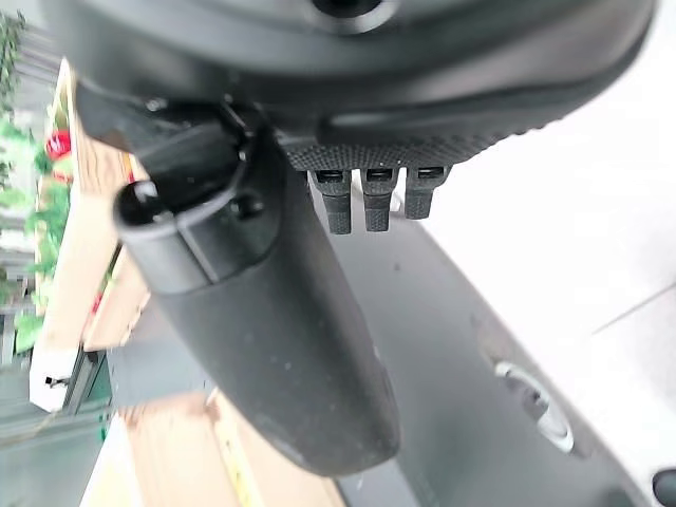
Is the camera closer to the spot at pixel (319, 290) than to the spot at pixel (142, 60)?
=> no
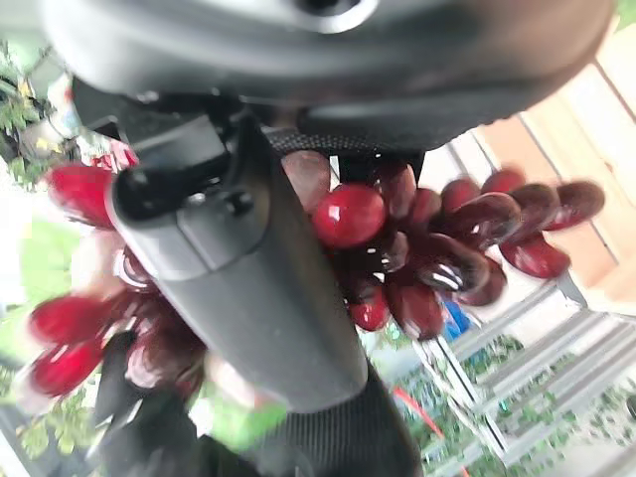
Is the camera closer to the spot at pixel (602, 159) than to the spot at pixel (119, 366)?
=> no
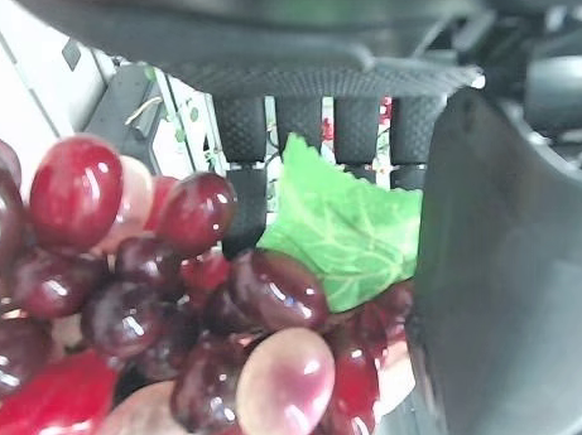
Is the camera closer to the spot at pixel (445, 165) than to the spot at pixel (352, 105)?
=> yes
